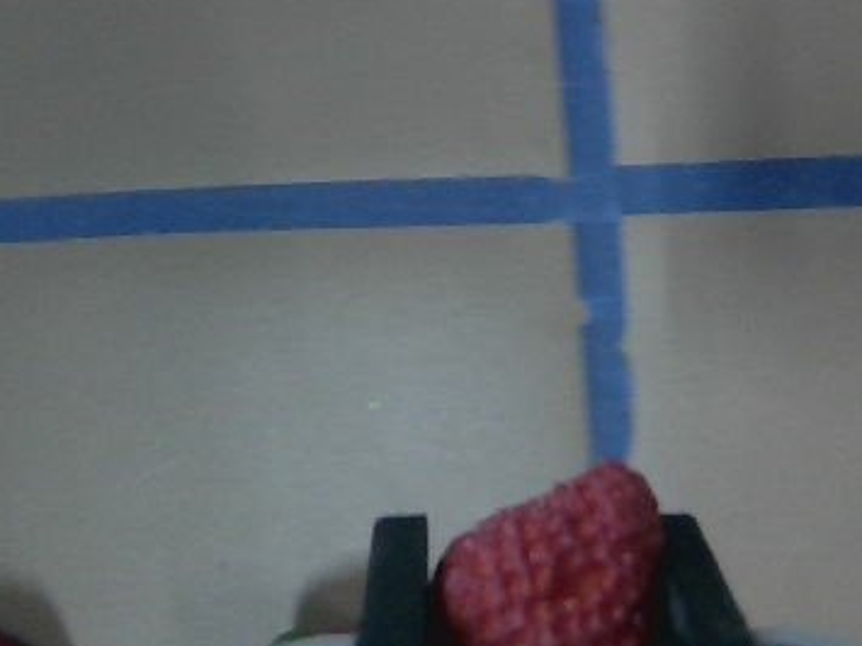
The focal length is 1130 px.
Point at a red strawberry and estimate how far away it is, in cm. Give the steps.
Pixel: (547, 584)
Edges: (440, 606), (651, 612)
Span in pixels = sqrt((651 - 440)^2 + (612 - 606)^2) = 211 px
True span ≈ 2.5 cm
Depth = focal length * true span / span in pixels = 1130 * 2.5 / 211 = 13.4 cm
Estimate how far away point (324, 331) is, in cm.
23.8
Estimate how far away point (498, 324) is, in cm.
22.9
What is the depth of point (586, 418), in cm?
22.8
